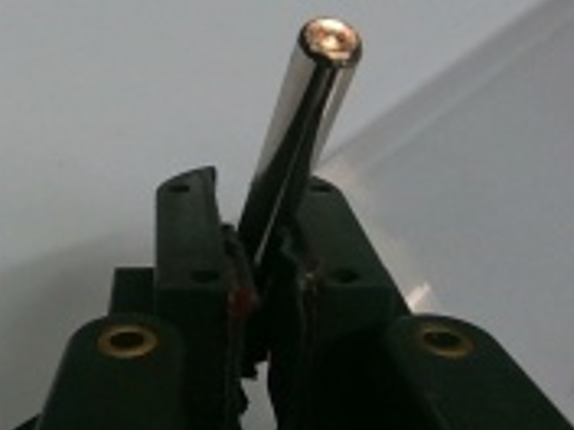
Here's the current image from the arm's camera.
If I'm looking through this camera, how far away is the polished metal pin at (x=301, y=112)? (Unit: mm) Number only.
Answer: 78
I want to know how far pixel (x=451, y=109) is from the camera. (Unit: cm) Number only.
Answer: 18.3
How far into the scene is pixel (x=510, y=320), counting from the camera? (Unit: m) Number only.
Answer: 0.148
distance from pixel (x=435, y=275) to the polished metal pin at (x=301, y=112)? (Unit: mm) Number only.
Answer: 81
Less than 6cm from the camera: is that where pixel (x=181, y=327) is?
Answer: No.
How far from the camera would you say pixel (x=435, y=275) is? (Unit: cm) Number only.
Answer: 15.0
